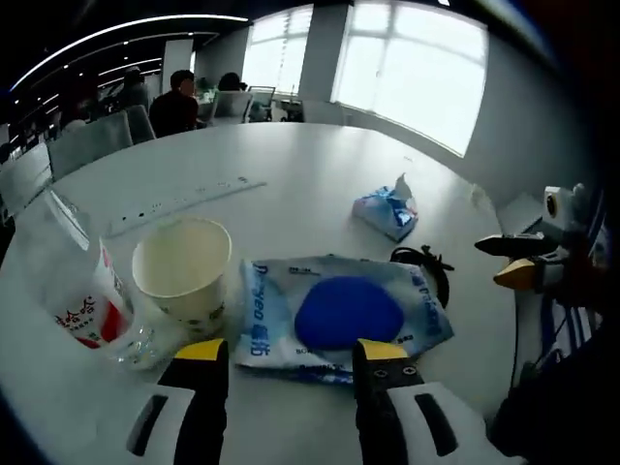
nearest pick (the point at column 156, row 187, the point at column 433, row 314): point at column 433, row 314
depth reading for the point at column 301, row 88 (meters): 2.718
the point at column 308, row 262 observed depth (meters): 0.216
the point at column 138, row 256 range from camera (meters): 0.118
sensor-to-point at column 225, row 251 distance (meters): 0.136
